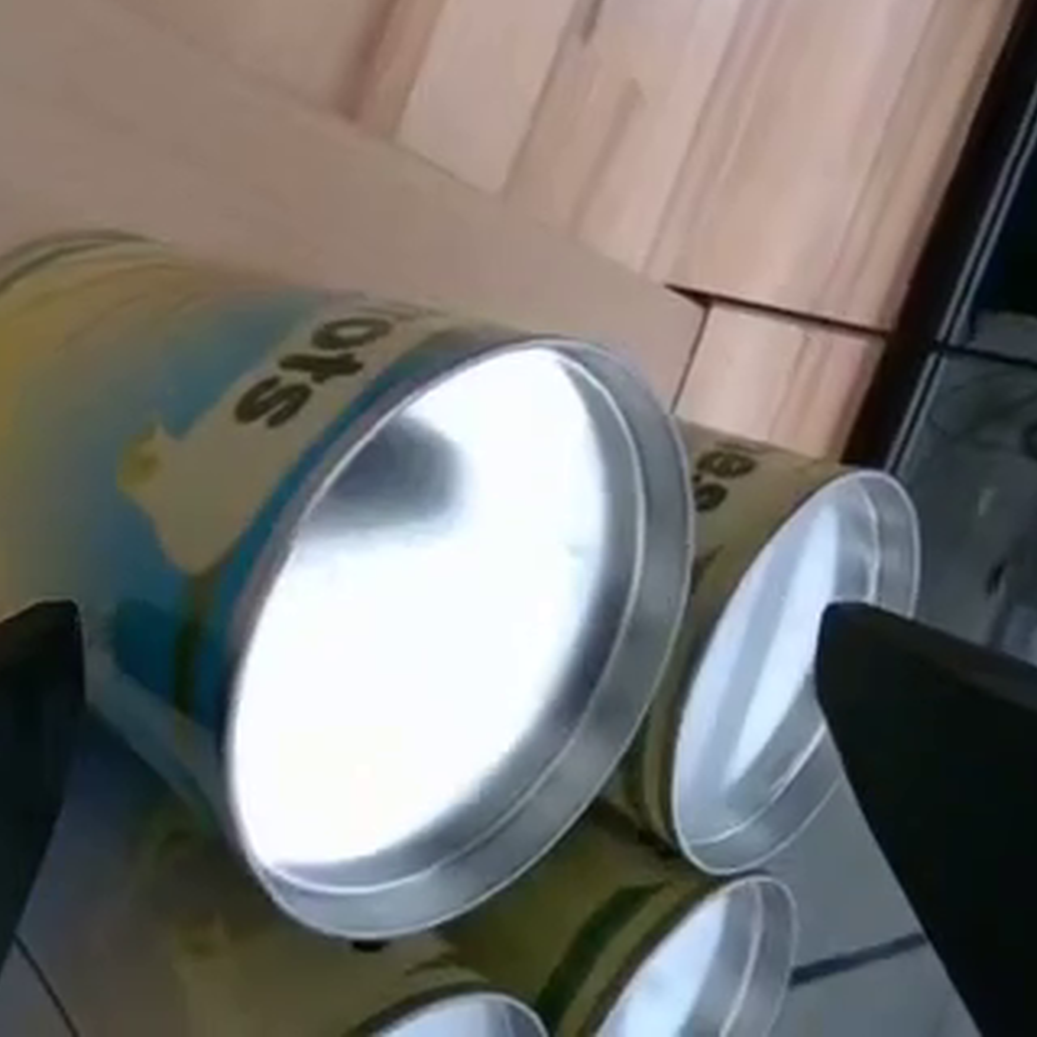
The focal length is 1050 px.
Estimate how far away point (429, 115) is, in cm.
26.9
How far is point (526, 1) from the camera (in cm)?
27.8
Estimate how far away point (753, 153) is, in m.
0.37
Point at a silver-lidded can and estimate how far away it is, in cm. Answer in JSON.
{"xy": [805, 536], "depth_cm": 17.3}
